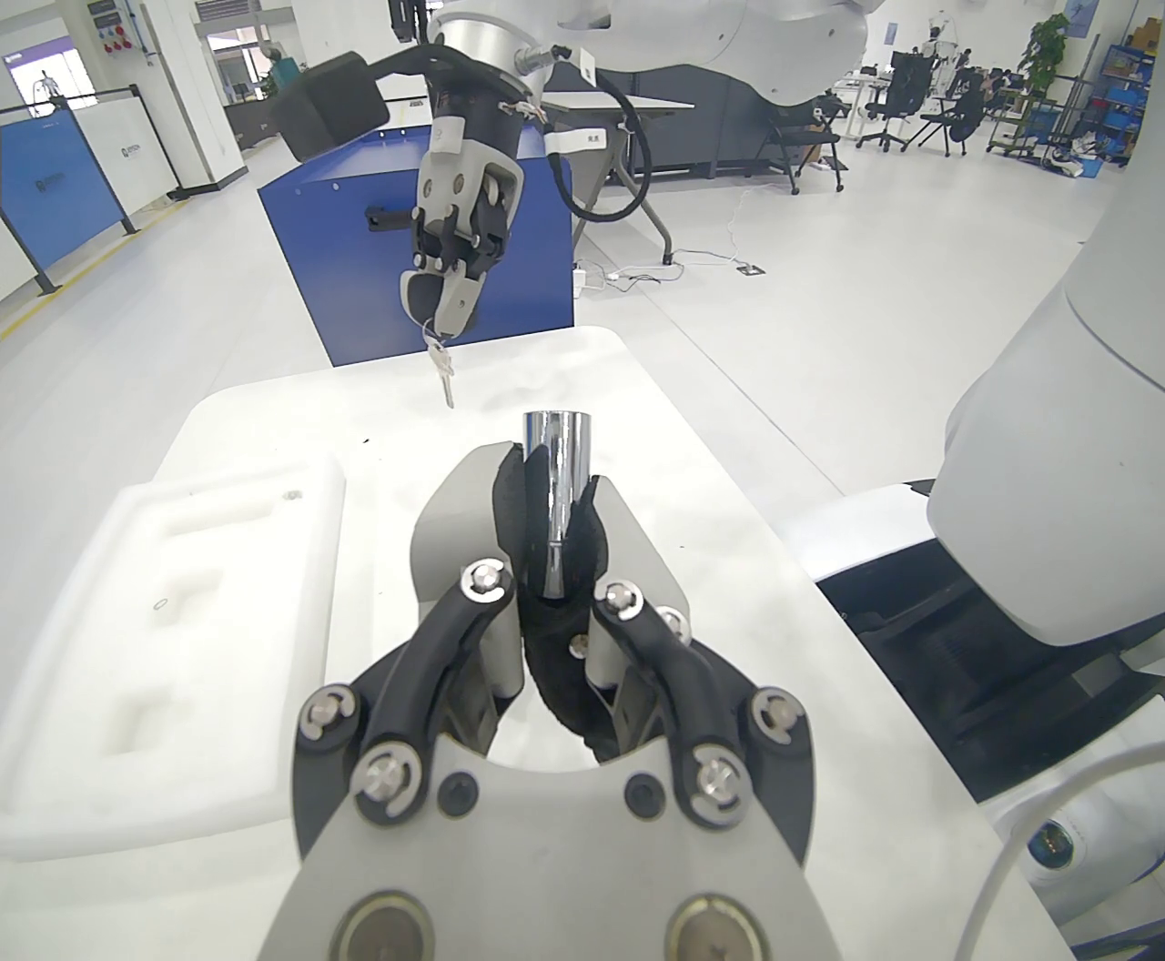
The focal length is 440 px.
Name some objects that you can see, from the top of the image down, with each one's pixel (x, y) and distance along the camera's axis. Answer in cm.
black office chair: [908, 88], 424.6 cm
white desk: [568, 109], 190.0 cm
black office chair: [957, 124], 452.0 cm
black office chair: [807, 125], 361.5 cm
blue metal cabinet: [346, 273], 60.8 cm
white foam tray: [159, 697], 26.9 cm
white desk: [899, 854], 21.6 cm

